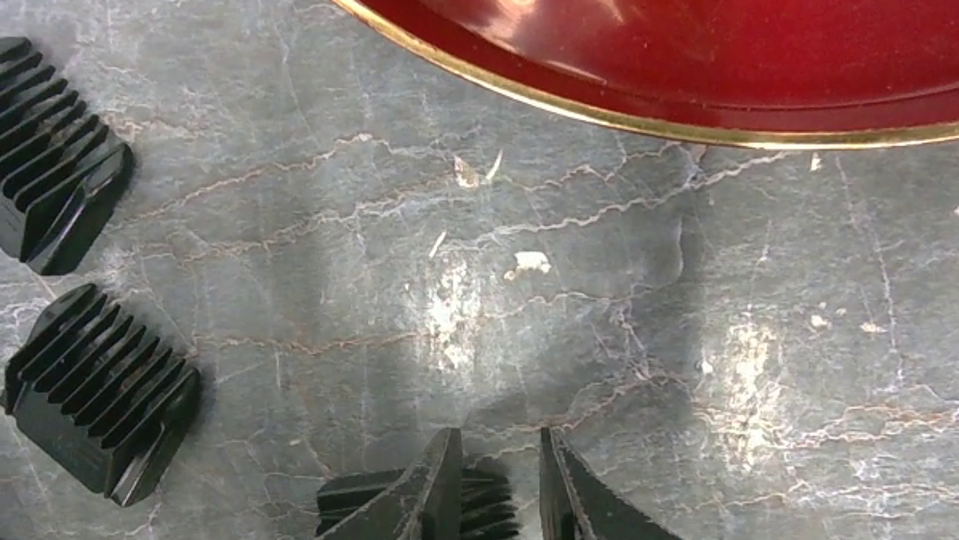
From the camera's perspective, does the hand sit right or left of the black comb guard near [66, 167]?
right
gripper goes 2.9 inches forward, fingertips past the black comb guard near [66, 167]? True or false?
true
